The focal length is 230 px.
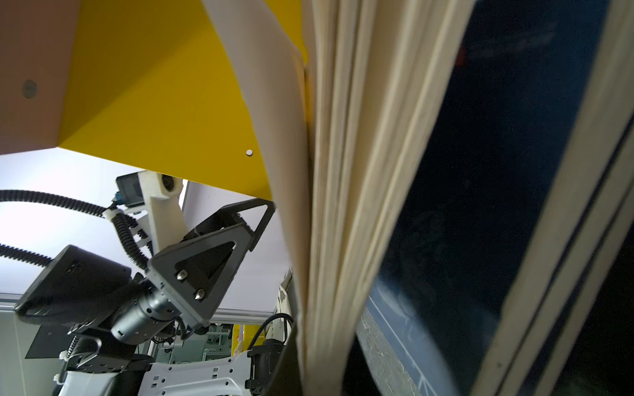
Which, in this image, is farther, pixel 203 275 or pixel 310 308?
pixel 203 275

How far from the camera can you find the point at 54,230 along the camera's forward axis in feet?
1.950

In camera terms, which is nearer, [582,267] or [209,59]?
[582,267]

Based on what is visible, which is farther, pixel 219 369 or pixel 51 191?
pixel 51 191

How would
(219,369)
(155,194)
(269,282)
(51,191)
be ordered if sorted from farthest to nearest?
(269,282), (51,191), (219,369), (155,194)

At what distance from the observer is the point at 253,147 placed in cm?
21.1

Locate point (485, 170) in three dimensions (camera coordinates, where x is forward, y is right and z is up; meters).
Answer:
(0.072, 0.053, 0.008)

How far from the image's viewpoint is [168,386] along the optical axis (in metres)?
0.449

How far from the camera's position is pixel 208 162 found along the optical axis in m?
0.202

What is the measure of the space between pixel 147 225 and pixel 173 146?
0.100 metres

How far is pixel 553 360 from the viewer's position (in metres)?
0.075

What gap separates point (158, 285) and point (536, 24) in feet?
0.848

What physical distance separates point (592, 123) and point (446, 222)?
0.147 ft

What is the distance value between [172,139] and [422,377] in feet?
0.714

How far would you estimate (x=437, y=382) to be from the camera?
0.291 feet

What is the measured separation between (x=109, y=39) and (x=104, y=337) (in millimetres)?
289

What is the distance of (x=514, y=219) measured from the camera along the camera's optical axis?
0.066 metres

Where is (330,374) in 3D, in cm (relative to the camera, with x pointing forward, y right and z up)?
(6.6, 0.4, -4.6)

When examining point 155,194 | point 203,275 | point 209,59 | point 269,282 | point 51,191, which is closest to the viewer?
point 209,59

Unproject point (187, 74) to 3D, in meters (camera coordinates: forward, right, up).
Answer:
(0.181, -0.102, 0.092)

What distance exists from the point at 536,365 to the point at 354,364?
0.061 metres

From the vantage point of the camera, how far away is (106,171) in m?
0.558

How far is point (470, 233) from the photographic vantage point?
0.078 meters
